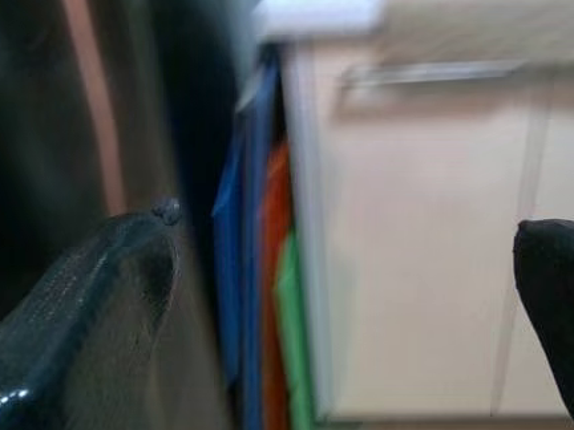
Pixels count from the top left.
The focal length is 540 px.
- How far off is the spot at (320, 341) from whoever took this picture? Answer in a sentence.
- The spot at (320, 341) lies at roughly 894 mm from the camera.
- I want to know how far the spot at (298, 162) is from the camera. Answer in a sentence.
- The camera sees the spot at (298, 162) at a depth of 721 mm.
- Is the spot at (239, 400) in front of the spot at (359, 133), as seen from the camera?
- Nope
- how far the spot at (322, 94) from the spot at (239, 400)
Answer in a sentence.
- The 3D distance between the spot at (322, 94) and the spot at (239, 400) comes to 495 mm.
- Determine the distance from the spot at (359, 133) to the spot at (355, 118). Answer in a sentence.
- Between the spot at (359, 133) and the spot at (355, 118), the distance is 21 mm.
